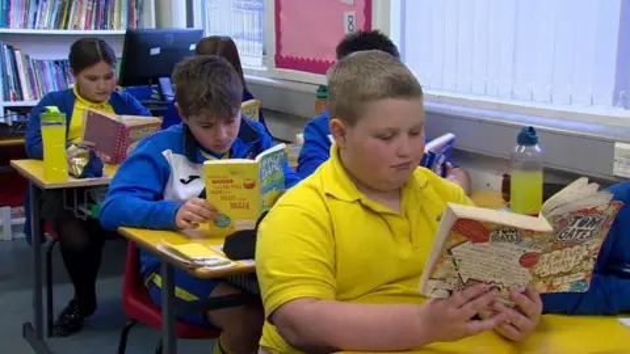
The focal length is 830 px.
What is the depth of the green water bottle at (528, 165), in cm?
249.0
